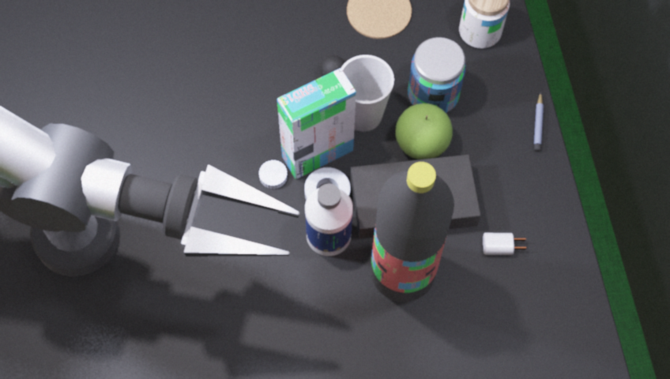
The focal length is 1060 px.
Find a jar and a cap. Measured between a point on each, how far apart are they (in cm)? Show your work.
Jar: pixel (437, 73), depth ≈ 144.5 cm
Cap: pixel (272, 174), depth ≈ 147.8 cm
Gap across the image ≈ 26.5 cm
Depth gap = 147.8 - 144.5 = 3.3 cm
Total distance = √(gap across the image² + depth gap²) = √(26.5² + 3.3²) = 26.7 cm
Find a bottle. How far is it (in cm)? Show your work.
Pixel: (329, 219)
Edges: (306, 219), (351, 219)
Size in the image = 351 - 306 = 45 px
True size ≈ 5.9 cm
Depth = focal length · true size / size in the image = 1060 · 5.9 / 45 = 139.0 cm
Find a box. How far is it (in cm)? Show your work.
Pixel: (317, 122)
Edges: (281, 141), (355, 104)
Size in the image = √((355 - 281)² + (141 - 104)²) = 83 px
True size ≈ 11.5 cm
Depth = focal length · true size / size in the image = 1060 · 11.5 / 83 = 146.9 cm
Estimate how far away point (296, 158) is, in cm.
143.0
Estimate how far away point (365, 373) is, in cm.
137.6
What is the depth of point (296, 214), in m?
1.215
